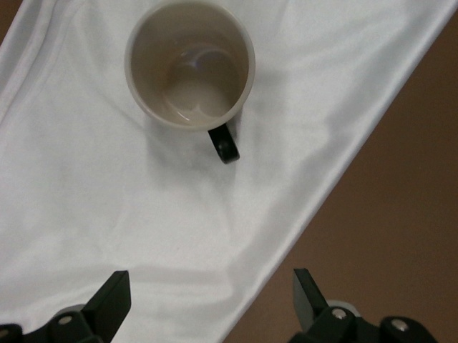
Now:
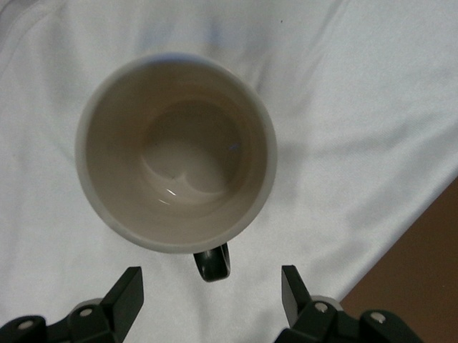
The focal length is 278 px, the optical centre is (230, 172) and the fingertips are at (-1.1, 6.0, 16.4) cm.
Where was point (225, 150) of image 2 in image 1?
[226, 82]
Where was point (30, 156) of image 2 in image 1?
[86, 110]
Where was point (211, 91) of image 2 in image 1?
[208, 33]
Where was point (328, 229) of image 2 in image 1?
[316, 132]
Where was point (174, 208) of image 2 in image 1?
[194, 126]
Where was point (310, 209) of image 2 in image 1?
[299, 119]
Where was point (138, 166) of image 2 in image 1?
[164, 103]
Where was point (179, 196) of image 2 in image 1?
[197, 122]
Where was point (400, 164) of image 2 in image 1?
[365, 71]
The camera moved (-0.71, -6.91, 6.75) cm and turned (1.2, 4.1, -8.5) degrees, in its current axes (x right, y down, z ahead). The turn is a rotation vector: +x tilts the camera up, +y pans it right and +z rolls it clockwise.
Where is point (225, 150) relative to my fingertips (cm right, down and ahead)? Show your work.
Match in image 1: (226, 82)
Lens distortion: small
With the camera's turn undone = (226, 82) rotated by (-1.2, -4.1, 8.5) degrees = (219, 87)
Shift in y = 87 - 150 = -63 px
Pixels from centre = 87 - 172 = -85 px
Depth = (focal length · move down - pixels from centre · move ahead) / shift = (278 · (-6.91) - (-85) · 6.75) / (-63) = (-1920.98 - (-573.75)) / (-63) = -1347.23 / (-63) = 21.4 cm
Right of the camera = (x - centre x) · depth / focal length = (225 - 230) · 21.4 / 278 = -0.4 cm
Down from the camera = (y - centre y) · depth / focal length = (150 - 172) · 21.4 / 278 = -1.7 cm
Offset = (right, down, depth) - fingertips = (-0.4, -1.7, 21.4) - (-1.1, 6.0, 16.4) = (0.7, -7.7, 5.0) cm
Between the fingers? no
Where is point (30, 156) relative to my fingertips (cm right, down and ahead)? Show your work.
Match in image 1: (86, 110)
Lens distortion: small
With the camera's turn undone = (86, 110) rotated by (-1.2, -4.1, 8.5) degrees = (72, 91)
Shift in y = 91 - 156 = -65 px
Pixels from centre = 91 - 172 = -81 px
Depth = (focal length · move down - pixels from centre · move ahead) / shift = (278 · (-6.91) - (-81) · 6.75) / (-65) = (-1920.98 - (-546.75)) / (-65) = -1374.23 / (-65) = 21.1 cm
Right of the camera ≈ -15.4 cm
Down from the camera ≈ -1.3 cm
Offset = (right, down, depth) - fingertips = (-15.4, -1.3, 21.1) - (-1.1, 6.0, 16.4) = (-14.3, -7.3, 4.7) cm
Between the fingers? no
